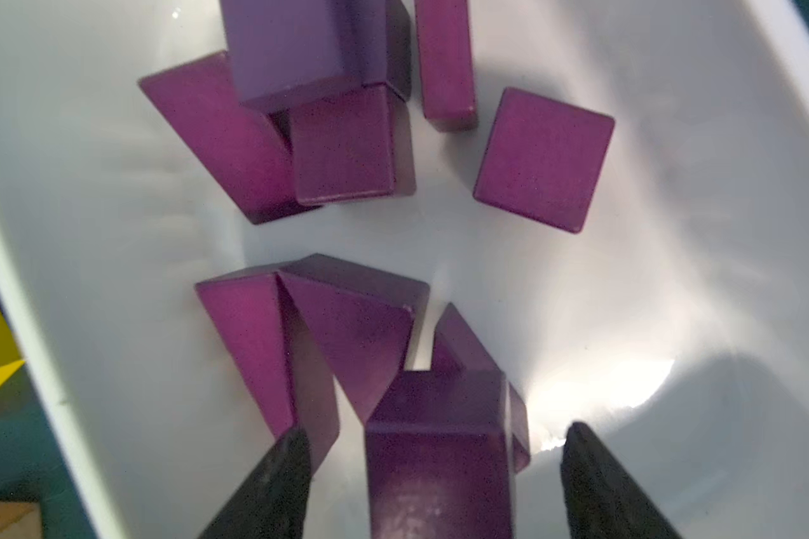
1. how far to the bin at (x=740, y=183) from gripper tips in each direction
Right by 7.0 centimeters, up by 5.0 centimeters, forward by 2.7 centimeters.
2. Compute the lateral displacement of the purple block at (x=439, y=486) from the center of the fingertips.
Right by 0.2 centimeters.
